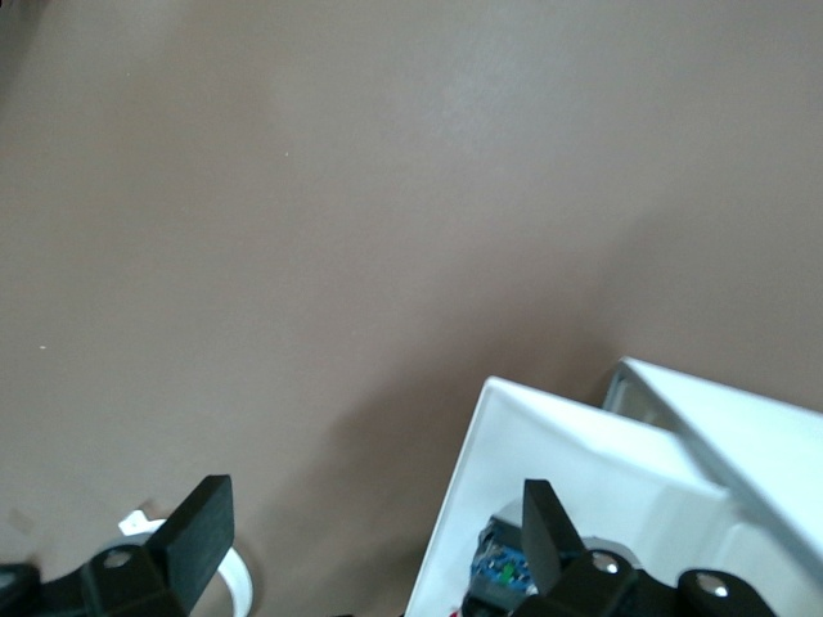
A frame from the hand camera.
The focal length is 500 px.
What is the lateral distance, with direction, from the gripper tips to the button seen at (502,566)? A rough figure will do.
Right: 63 millimeters
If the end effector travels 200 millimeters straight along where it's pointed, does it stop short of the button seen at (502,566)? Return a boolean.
False
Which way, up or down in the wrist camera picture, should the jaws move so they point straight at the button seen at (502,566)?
Down
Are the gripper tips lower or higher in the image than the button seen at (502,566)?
Higher
